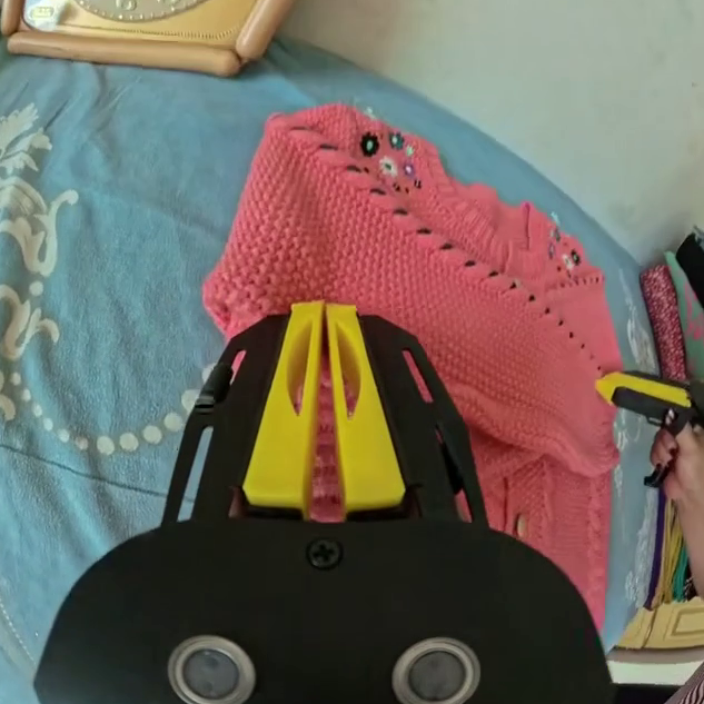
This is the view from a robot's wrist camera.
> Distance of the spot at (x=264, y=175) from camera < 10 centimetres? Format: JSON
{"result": false}
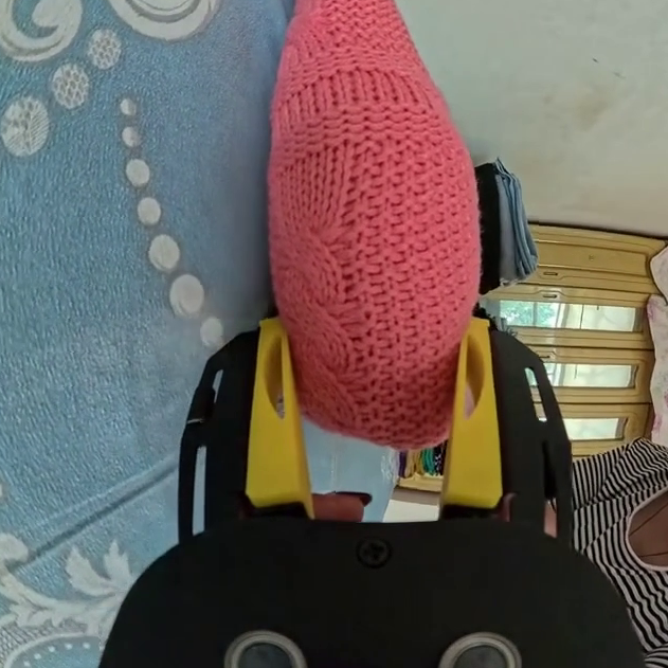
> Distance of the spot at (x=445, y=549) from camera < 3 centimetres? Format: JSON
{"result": false}
